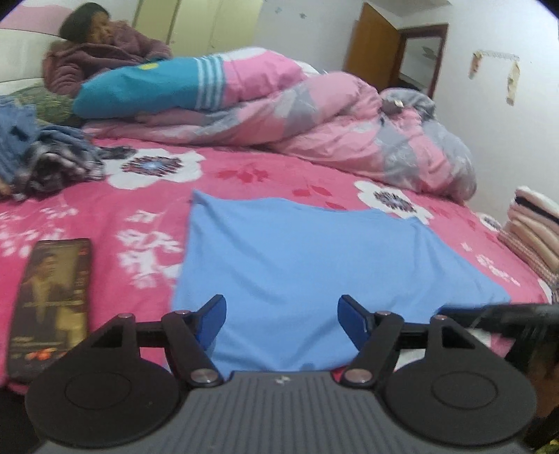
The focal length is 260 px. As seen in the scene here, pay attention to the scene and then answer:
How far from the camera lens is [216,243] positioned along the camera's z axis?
0.277m

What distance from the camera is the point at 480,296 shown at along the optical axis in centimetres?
29.5

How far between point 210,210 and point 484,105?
2.197m

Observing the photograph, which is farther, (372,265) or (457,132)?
(457,132)

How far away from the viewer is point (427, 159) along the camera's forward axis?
78.7 cm

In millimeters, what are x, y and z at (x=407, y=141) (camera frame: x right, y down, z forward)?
(441, -346, 794)

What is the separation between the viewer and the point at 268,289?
0.773ft

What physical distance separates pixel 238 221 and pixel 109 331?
25.2 centimetres

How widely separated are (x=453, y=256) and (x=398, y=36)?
3.102 m

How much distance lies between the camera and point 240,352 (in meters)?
0.170

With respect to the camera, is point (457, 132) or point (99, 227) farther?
point (457, 132)

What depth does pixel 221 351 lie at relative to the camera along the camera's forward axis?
0.166m

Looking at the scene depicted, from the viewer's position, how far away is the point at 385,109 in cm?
94.2

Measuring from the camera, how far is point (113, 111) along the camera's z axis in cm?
54.7

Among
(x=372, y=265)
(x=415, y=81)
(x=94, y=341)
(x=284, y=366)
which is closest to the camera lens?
(x=94, y=341)

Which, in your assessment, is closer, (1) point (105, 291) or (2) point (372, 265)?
(1) point (105, 291)

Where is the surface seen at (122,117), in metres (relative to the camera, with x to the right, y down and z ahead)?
(-0.450, -0.350, 0.583)

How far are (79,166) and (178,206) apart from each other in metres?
0.206

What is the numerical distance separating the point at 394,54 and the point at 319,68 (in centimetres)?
99.2

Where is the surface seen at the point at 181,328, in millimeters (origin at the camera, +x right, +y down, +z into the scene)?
(-38, 33, 90)

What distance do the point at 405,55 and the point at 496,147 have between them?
1.852m

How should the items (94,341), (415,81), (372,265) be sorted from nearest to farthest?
(94,341) → (372,265) → (415,81)

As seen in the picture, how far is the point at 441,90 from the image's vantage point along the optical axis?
1760mm
